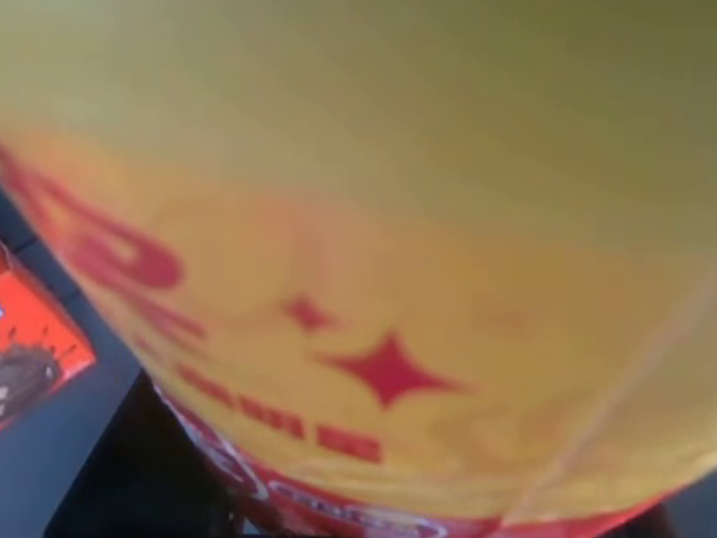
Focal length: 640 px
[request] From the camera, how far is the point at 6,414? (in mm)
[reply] 289 mm
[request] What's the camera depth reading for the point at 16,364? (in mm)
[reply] 266 mm
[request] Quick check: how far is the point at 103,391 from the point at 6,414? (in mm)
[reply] 43 mm
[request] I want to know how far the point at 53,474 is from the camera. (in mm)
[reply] 292 mm
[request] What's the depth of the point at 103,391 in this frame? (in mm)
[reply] 310 mm
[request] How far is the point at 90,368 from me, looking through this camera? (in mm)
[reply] 313 mm
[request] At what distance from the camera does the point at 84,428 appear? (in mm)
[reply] 301 mm
